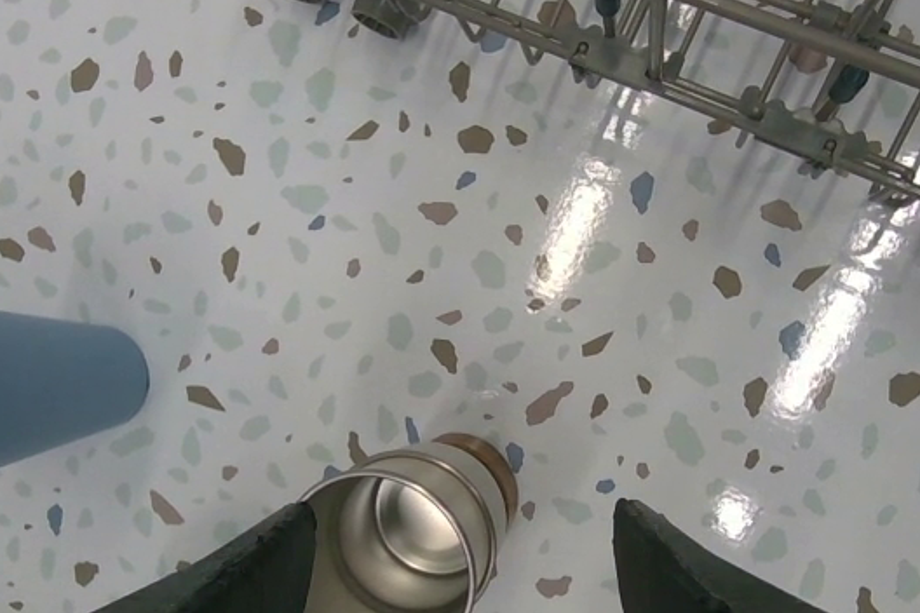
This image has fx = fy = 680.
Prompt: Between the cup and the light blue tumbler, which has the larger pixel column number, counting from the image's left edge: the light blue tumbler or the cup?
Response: the cup

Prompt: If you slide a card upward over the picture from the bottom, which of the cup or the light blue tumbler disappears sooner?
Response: the cup

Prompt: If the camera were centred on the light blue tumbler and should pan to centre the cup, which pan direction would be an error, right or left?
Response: left

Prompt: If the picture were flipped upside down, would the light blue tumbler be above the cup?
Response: no

